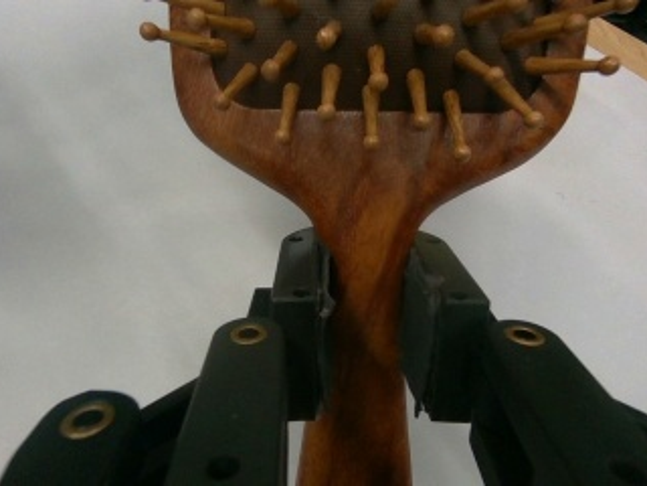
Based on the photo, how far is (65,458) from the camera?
4.9cm

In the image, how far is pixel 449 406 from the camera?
0.073m

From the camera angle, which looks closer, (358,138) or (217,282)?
(358,138)

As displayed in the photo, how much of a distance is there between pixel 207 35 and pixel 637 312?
0.795ft

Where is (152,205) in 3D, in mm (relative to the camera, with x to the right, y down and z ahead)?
(-88, -19, 224)

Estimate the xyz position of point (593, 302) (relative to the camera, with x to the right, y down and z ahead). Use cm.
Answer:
(13.7, 3.0, 22.4)

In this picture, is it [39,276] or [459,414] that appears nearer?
[459,414]

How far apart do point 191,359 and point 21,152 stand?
0.499 ft

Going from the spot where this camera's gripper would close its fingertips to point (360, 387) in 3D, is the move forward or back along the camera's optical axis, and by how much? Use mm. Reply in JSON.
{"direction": "back", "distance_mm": 30}

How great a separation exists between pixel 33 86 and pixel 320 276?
0.888 feet

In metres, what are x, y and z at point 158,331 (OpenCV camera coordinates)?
(-0.072, 0.038, 0.190)

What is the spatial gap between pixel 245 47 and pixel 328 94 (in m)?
0.018

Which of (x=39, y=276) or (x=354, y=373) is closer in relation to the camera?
(x=354, y=373)

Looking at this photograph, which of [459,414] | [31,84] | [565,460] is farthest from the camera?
[31,84]

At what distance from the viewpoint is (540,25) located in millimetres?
77

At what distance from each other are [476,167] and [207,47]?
53 mm

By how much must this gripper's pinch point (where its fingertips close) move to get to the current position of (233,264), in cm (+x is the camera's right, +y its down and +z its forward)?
(-5.0, 0.4, 9.9)

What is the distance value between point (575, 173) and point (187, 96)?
26.6 cm

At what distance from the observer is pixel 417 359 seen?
0.249ft

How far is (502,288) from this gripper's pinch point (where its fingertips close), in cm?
13.8

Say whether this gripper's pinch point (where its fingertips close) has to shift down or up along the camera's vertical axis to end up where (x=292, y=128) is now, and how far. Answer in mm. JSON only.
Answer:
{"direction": "up", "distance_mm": 27}

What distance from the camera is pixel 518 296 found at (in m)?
0.221

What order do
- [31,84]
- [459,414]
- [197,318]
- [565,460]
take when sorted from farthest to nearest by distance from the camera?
[31,84]
[197,318]
[459,414]
[565,460]

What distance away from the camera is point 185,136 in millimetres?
252

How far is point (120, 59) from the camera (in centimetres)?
28.1

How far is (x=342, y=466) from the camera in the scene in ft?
0.261

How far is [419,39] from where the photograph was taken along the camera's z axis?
76 millimetres
